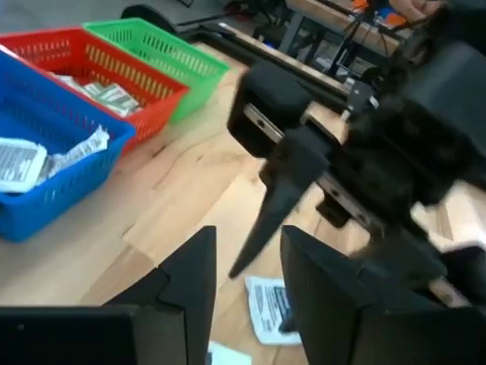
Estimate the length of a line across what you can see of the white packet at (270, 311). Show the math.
Physical size ≈ 5.0 cm
Edge pixels: (263, 278), (279, 345)
Apparent size = sqrt((279 - 263)^2 + (345 - 278)^2) = 69 px
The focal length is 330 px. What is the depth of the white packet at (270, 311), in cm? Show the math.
Distance = focal length * physical size / apparent size = 330 * 5.0 / 69 = 23.9 cm
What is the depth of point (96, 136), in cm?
25.2
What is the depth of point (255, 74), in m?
0.183
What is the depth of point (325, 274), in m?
0.072
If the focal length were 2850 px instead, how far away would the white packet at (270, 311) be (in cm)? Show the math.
Distance = focal length * physical size / apparent size = 2850 * 5.0 / 69 = 206.5 cm
